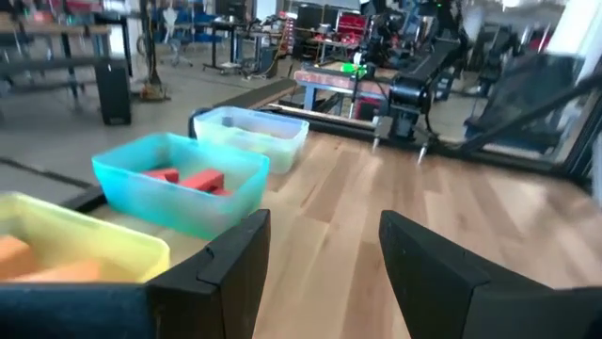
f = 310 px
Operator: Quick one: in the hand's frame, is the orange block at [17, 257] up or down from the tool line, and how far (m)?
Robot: Down: 0.102 metres.
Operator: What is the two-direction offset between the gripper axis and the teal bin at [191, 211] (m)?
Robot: Left: 0.132 metres / down: 0.097 metres.
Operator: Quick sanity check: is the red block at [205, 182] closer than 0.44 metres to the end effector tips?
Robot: Yes.
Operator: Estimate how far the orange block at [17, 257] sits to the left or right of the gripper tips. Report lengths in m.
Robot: Left: 0.256 metres.
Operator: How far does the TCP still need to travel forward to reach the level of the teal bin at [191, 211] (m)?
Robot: Around 0.198 metres.
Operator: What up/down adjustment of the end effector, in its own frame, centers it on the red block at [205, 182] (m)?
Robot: Down: 0.095 metres.
